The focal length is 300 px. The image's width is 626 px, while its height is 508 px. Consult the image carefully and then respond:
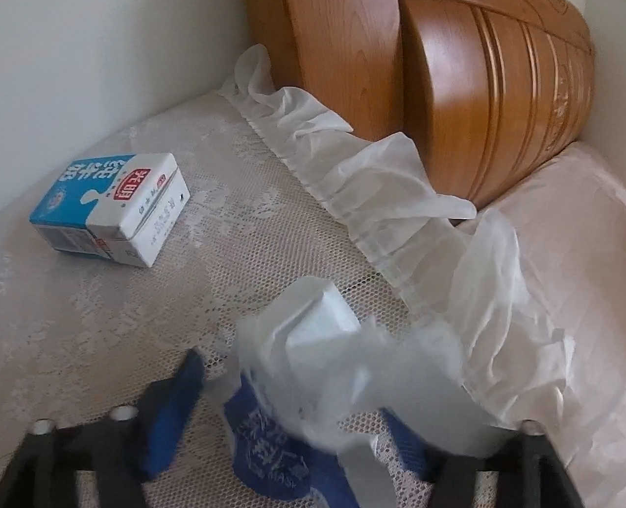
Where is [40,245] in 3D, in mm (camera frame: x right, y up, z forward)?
(-230, 13, 180)

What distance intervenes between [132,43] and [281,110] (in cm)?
18.7

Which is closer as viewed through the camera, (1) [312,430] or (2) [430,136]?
(1) [312,430]

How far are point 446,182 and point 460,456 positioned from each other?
41.1cm

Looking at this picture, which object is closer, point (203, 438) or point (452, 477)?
point (452, 477)

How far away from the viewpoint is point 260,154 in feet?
0.723

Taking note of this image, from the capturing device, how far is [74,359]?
0.129m

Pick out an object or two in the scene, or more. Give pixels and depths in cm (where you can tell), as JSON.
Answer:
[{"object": "white gauzy frill", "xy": [385, 191], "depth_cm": 18.2}, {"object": "blue-and-white rectangular milk carton", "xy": [110, 210], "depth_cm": 13.6}, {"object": "crumpled clear-and-blue plastic mask wrapper", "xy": [311, 396]}]

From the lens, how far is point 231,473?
0.339 ft

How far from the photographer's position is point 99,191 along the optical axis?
146mm

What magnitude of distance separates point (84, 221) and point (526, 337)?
0.252 m

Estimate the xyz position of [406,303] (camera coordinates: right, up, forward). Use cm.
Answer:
(4.8, -2.4, 14.7)

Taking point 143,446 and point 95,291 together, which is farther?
point 95,291

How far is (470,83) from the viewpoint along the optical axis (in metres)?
0.317

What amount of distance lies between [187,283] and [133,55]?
0.268 meters

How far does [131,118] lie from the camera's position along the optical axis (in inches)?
10.91

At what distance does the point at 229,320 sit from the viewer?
146 mm

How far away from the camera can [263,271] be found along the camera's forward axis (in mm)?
162
